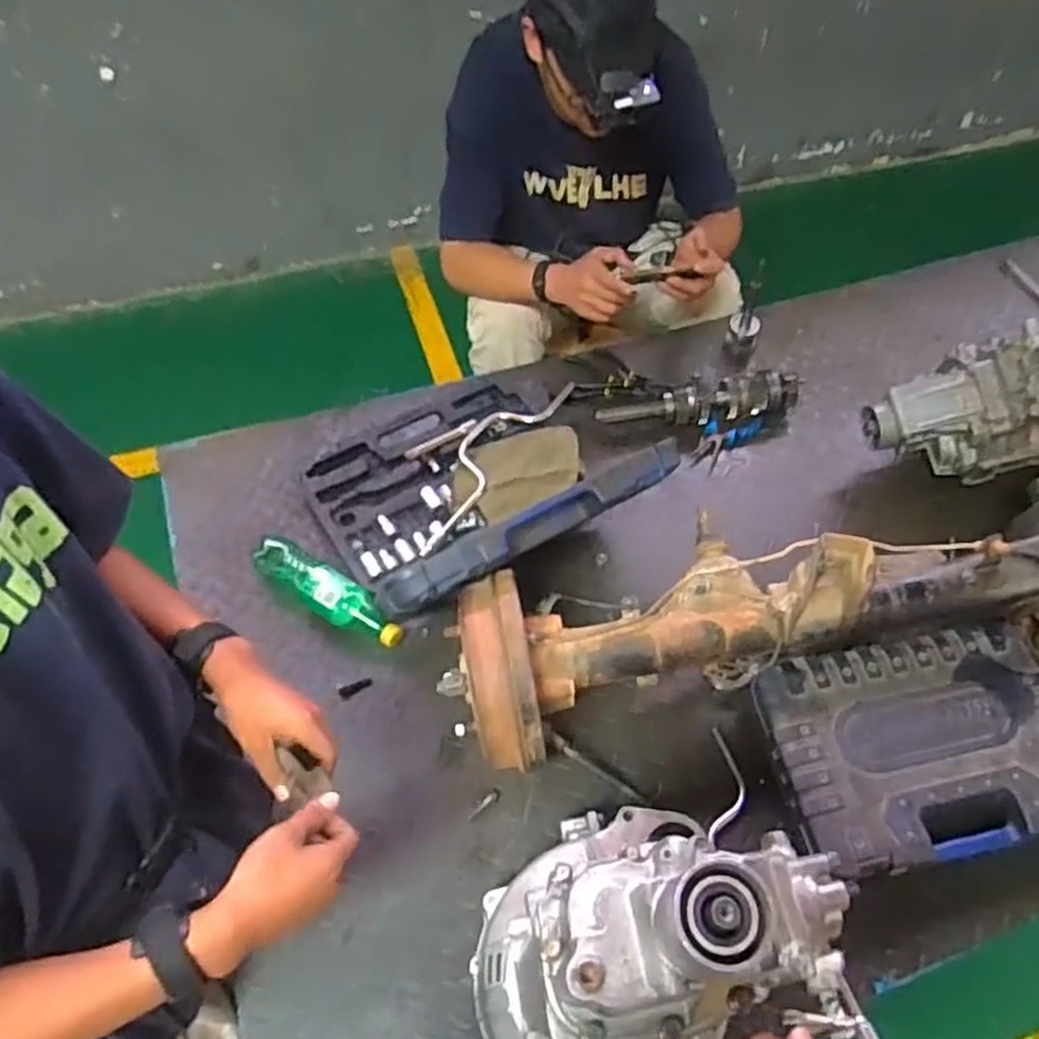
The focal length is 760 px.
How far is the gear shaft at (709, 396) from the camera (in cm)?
126.4
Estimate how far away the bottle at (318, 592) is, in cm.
105.0
